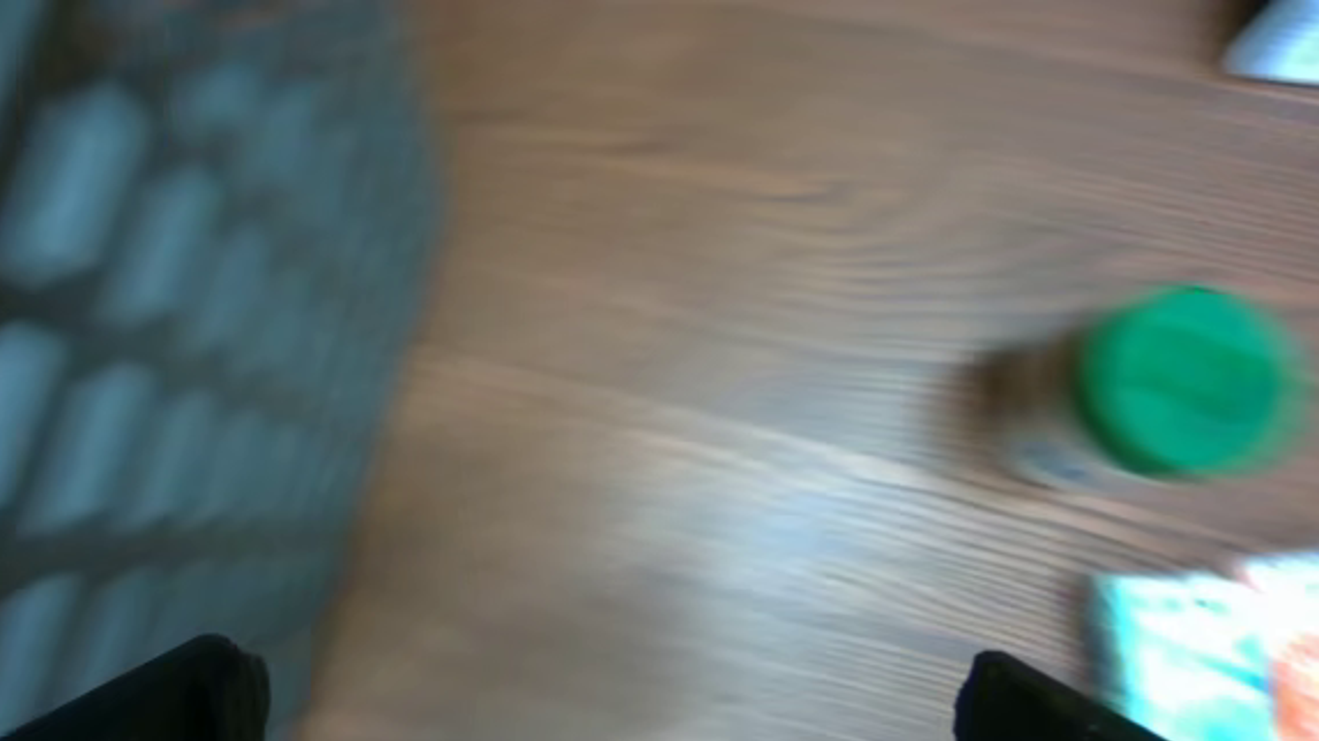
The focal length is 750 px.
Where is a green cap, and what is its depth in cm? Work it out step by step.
Location: (1191, 357)
Endpoints: (1188, 286), (1188, 475)
Apparent span = 475 − 286 = 189 px
Real span ≈ 6.4 cm
Depth = focal length × real span ÷ apparent span = 750 × 6.4 ÷ 189 = 25.4 cm
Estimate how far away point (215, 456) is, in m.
0.19
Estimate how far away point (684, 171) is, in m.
0.35
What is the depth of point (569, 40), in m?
0.36
